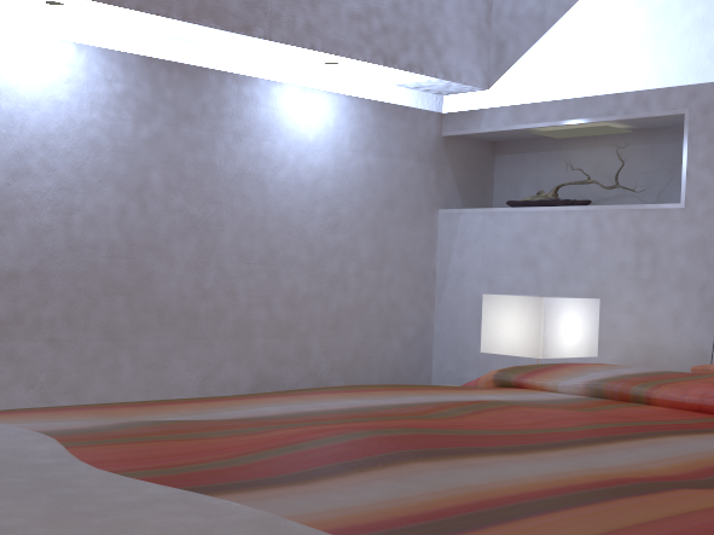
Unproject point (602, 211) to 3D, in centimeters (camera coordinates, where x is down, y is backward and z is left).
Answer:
(-18, -342, -79)

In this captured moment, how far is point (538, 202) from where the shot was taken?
3.69 metres

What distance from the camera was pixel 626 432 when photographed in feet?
4.91

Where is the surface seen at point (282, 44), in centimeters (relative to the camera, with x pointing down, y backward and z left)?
(-66, -320, 22)

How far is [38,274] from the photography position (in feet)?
9.63

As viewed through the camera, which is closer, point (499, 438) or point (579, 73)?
point (499, 438)

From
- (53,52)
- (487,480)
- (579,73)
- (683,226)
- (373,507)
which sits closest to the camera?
(373,507)

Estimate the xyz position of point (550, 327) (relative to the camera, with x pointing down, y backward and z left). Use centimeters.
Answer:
(17, -293, -53)

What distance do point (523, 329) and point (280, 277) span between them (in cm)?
90

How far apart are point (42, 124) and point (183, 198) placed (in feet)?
1.57

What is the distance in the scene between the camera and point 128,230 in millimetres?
3117

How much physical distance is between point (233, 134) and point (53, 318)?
2.66 ft

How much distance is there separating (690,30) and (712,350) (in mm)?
960

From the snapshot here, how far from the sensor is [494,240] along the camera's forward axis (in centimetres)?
376

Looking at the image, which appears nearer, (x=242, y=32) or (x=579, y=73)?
(x=242, y=32)

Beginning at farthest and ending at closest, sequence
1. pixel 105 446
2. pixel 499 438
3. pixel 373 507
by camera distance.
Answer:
pixel 499 438 → pixel 105 446 → pixel 373 507

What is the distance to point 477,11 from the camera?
12.3ft

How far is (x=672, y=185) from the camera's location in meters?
3.57

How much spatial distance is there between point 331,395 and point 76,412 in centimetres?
46

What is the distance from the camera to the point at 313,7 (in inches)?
129

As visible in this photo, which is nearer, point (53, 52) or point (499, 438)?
point (499, 438)

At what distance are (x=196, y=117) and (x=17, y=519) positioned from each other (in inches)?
101

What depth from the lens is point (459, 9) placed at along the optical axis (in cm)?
369
